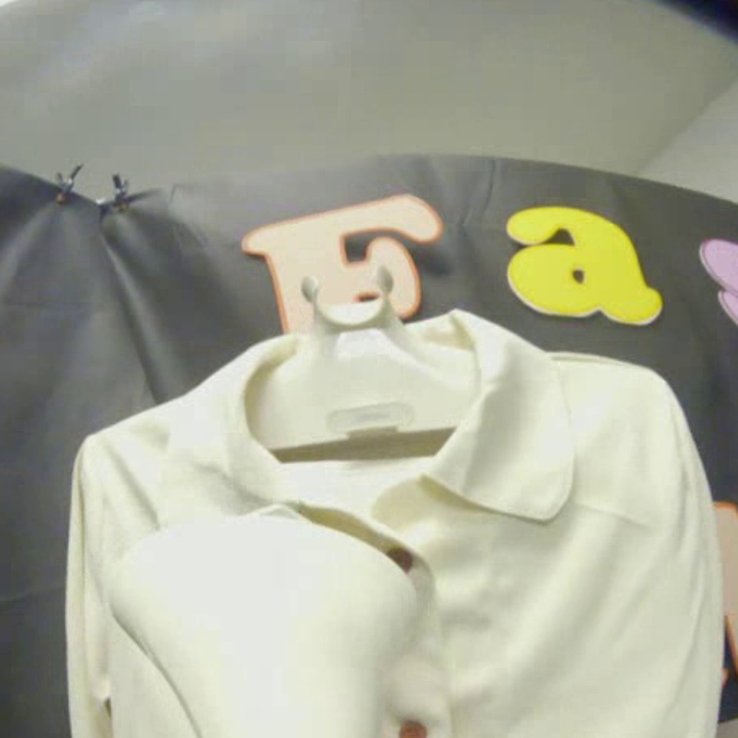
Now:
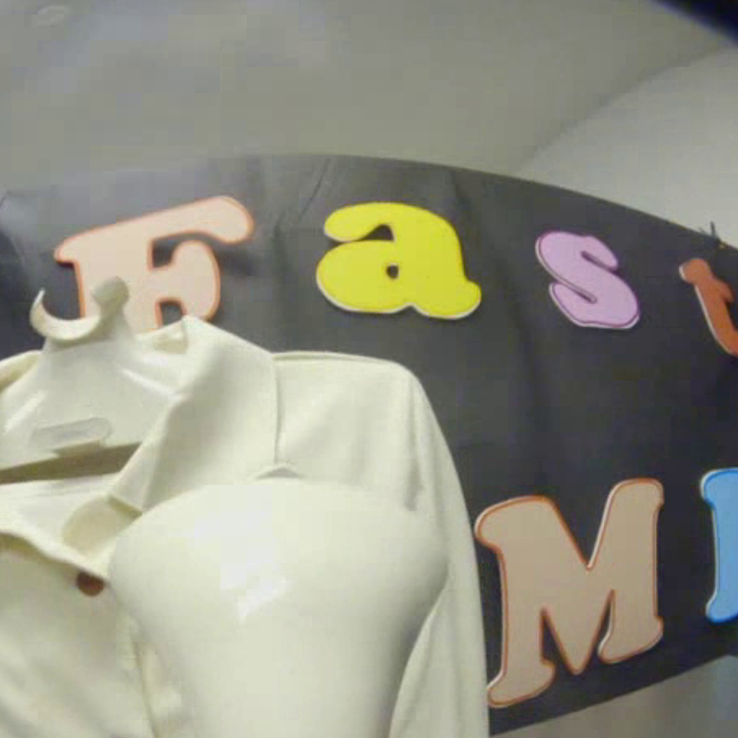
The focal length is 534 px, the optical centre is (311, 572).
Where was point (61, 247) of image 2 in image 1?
[248, 239]
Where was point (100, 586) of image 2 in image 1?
[411, 567]
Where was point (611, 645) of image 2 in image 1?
out of view
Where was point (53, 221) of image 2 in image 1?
[232, 213]
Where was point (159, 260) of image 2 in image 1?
[353, 255]
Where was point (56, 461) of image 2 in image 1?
[343, 443]
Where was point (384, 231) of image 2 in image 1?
[564, 235]
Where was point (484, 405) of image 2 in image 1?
hidden
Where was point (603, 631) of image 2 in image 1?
out of view
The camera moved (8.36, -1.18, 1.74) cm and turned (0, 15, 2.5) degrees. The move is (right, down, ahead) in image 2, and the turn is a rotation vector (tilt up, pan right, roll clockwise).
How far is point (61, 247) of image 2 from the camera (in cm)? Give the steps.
Match in image 1: (248, 239)
Lens distortion: too large to triangulate
Depth ≈ 54.7 cm
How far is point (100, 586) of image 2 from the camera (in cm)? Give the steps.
Match in image 1: (411, 567)
Lens distortion: too large to triangulate
Depth ≈ 24.9 cm
